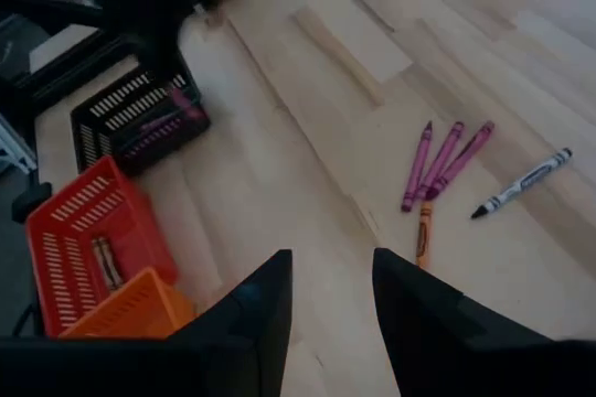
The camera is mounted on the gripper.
**Mirror this picture across its horizontal midline: is the black basket at (112, 119) now right or left of centre?**
Left

**After giving the photo a quarter turn to the left, is the gripper below or above the grey crayon?**
Below

